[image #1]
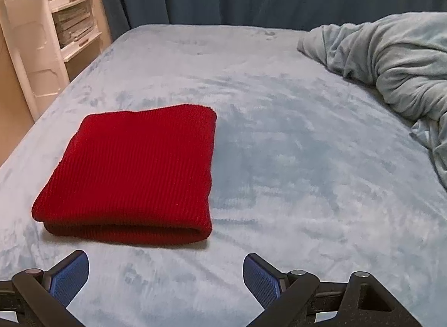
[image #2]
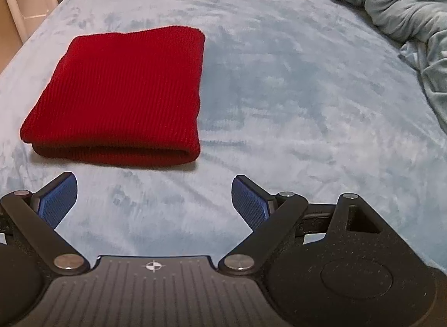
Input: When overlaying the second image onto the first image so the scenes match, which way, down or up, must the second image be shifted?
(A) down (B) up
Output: A
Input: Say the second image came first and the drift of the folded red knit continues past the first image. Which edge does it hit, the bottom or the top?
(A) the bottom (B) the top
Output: A
